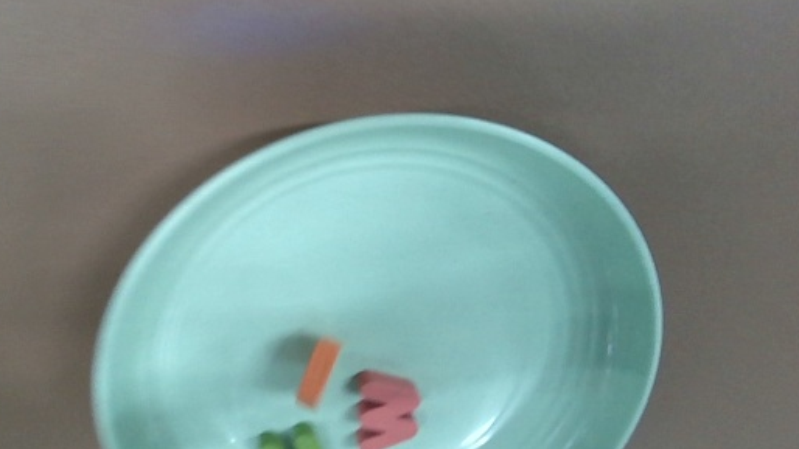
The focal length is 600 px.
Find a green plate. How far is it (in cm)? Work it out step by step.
Pixel: (574, 263)
Edge pixels: (100, 439), (654, 267)
Size in the image = sqrt((654 - 100)^2 + (439 - 267)^2) = 580 px
Actual size: about 19.4 cm
Depth = focal length * actual size / size in the image = 600 * 19.4 / 580 = 20.1 cm
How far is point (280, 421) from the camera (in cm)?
23.5
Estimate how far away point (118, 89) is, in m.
0.178
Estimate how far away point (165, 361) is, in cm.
20.9
